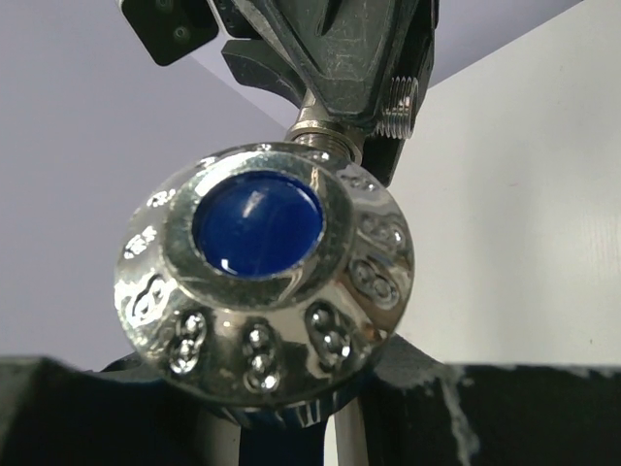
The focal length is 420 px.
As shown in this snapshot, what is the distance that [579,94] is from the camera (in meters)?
0.575

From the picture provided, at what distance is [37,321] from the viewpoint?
0.595 meters

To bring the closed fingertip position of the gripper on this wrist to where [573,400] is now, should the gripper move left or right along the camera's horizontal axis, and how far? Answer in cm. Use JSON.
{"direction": "right", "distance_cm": 2.5}

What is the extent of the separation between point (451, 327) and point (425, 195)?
0.784 feet

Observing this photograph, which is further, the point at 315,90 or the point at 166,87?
the point at 166,87

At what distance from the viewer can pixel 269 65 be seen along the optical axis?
7.11 inches

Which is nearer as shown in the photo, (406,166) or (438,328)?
(438,328)

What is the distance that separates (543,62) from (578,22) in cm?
7.1

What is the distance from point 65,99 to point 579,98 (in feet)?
2.604

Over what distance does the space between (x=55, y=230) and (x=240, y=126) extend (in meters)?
0.466

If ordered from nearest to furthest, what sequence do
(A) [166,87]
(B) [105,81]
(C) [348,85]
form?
(C) [348,85] → (B) [105,81] → (A) [166,87]

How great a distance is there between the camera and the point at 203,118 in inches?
35.54

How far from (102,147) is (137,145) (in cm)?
6.5

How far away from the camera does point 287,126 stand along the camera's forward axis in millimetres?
1067

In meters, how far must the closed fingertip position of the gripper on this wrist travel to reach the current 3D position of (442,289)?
0.488

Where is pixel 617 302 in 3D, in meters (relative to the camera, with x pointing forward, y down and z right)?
(0.430, 0.072, 0.317)

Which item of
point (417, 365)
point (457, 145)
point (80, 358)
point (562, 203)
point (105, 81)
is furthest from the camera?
point (105, 81)

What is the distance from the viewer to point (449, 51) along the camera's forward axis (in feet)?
2.646

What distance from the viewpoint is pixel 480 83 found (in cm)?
72.6

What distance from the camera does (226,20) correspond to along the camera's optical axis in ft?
0.641

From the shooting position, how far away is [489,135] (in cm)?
66.0

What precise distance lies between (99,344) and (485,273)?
0.577m

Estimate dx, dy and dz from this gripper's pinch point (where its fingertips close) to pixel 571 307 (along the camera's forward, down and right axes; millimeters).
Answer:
(309, 63, 293)

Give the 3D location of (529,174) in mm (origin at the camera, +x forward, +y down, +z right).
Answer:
(576, -80, 300)

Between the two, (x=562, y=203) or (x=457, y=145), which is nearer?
(x=562, y=203)

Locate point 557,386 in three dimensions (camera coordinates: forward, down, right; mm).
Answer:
(32, 12, 19)

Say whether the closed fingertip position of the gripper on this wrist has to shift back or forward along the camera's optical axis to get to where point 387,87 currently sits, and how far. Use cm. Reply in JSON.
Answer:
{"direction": "back", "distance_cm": 3.1}
